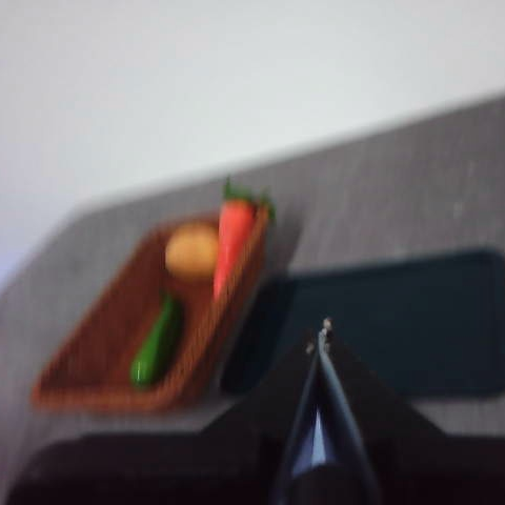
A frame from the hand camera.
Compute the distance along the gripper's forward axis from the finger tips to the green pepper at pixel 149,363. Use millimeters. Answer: 305 millimeters.
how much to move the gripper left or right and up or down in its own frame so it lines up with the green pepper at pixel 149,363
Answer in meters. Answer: 0.17 meters to the left, 0.21 meters down.
